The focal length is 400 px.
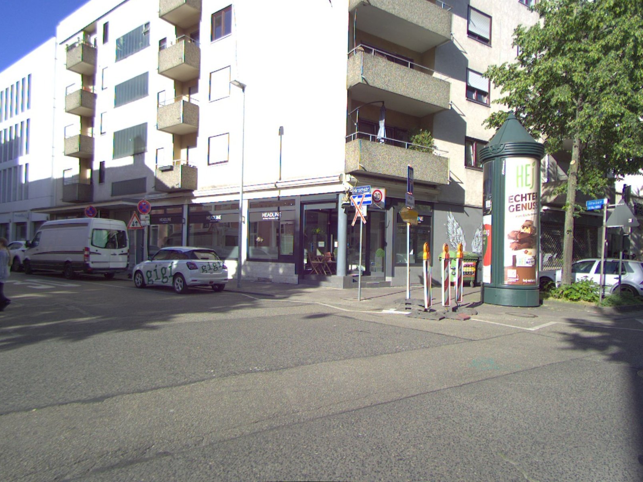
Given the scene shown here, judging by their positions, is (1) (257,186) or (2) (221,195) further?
(2) (221,195)

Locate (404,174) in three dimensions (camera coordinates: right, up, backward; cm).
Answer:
(310, 242, -1504)

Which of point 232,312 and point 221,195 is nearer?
point 232,312

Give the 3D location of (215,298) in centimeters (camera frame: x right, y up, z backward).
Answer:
(-309, -160, -1144)

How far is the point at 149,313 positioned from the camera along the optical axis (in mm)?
8669

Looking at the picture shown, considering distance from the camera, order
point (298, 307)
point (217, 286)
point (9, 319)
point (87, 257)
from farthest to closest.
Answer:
point (87, 257) > point (217, 286) > point (298, 307) > point (9, 319)

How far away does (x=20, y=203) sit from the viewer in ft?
103

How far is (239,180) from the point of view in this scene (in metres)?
14.4

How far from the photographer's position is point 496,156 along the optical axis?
37.2ft

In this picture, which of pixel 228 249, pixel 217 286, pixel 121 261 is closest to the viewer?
pixel 217 286

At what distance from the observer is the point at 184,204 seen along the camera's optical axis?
775 inches

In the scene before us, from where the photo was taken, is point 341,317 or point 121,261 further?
point 121,261

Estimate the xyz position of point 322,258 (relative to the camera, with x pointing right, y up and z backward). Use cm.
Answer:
(3, -72, -1672)

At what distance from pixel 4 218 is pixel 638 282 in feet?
141

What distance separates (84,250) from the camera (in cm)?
1618

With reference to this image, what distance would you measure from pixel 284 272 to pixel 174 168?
7.64 metres

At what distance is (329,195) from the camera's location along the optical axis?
48.5 ft

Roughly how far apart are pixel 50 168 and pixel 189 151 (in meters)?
15.2

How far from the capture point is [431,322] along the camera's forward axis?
328 inches

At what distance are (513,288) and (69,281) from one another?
15517 mm

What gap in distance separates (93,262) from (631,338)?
57.9ft

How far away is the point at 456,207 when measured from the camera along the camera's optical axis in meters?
17.8

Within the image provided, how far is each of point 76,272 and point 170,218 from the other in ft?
16.7
